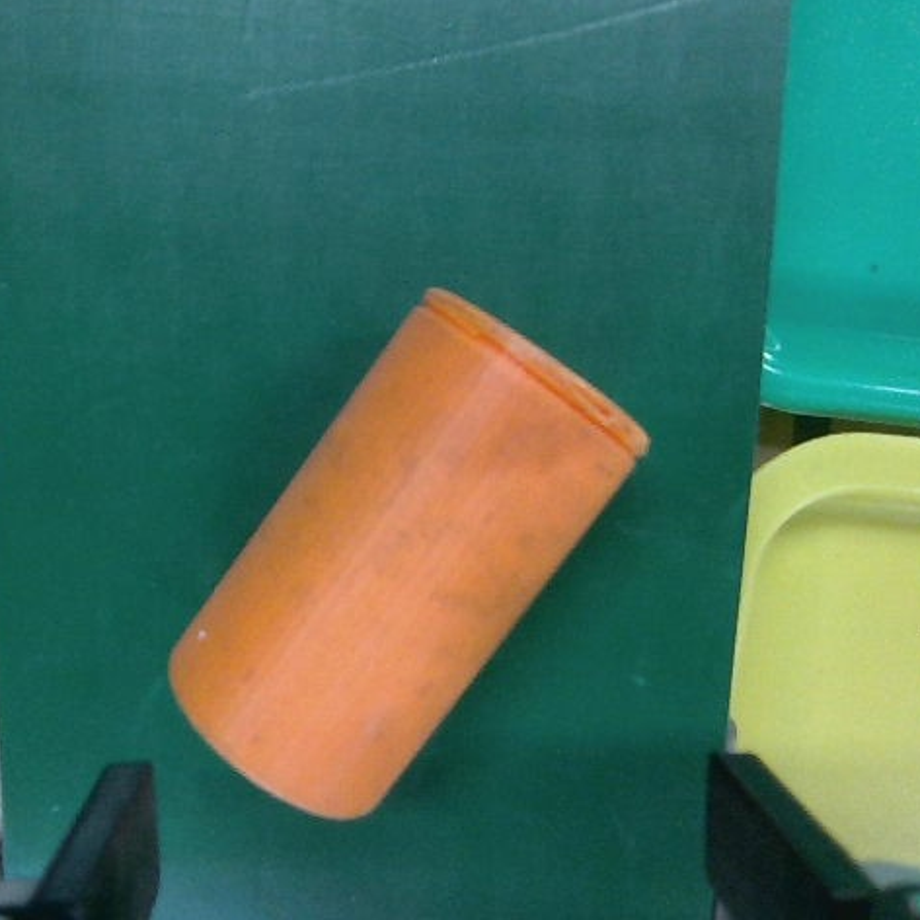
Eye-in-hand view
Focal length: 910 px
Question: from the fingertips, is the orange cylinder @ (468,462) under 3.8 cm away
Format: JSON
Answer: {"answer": false}

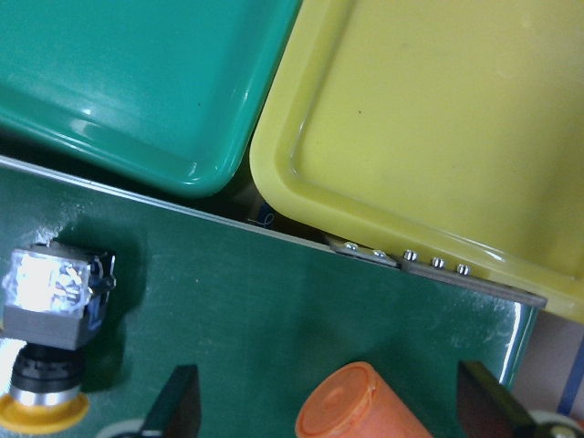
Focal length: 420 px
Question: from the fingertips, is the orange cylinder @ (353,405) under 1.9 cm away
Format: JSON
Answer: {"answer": false}

